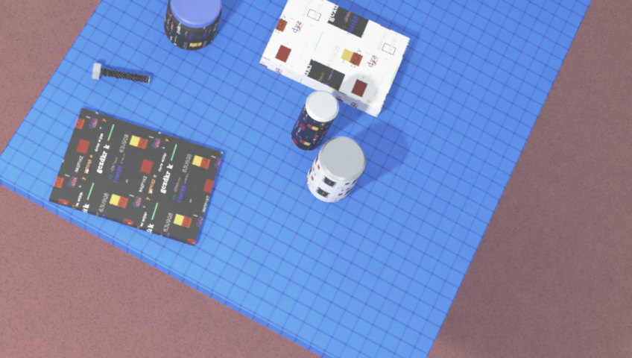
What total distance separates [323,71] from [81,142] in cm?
41.4

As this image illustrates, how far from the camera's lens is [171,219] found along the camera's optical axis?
205.7 centimetres

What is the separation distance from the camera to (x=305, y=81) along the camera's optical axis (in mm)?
2186

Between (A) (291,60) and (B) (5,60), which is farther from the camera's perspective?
(B) (5,60)

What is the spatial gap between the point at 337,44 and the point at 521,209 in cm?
90.4

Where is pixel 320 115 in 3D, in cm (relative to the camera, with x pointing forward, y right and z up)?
(203.6, 0.6, 9.8)

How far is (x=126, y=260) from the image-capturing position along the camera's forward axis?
272.7 cm

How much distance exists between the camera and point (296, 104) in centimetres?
218.2

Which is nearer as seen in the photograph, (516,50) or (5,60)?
(516,50)

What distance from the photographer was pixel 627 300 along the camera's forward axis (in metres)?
2.922

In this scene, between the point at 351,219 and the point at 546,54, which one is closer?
the point at 351,219

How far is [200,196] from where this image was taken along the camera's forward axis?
207.9 cm

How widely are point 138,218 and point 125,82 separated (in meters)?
0.237

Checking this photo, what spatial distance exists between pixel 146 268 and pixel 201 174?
27.08 inches

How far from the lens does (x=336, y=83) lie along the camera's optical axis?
7.143 ft

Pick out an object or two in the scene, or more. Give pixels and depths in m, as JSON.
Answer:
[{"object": "can", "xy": [336, 169], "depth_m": 2.036}, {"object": "bolt", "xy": [118, 74], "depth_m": 2.117}]

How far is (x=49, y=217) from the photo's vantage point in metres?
2.727

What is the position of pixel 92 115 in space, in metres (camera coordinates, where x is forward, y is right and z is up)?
(2.090, -0.354, 0.101)
